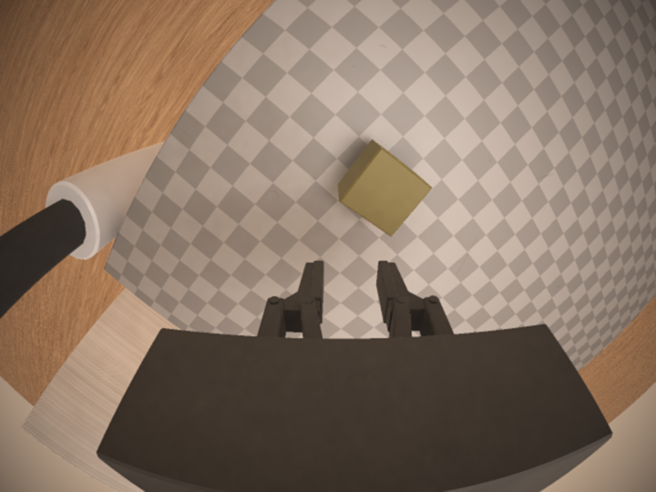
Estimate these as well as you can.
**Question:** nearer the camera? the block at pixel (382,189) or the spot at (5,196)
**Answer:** block at pixel (382,189)

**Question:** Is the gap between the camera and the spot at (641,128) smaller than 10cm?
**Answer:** no

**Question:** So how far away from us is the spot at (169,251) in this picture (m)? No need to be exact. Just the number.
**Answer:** 0.27

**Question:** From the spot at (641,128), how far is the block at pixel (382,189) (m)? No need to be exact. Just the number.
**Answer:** 0.34

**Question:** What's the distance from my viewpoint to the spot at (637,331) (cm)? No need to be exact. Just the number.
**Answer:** 127

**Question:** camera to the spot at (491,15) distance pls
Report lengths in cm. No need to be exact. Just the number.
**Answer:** 17

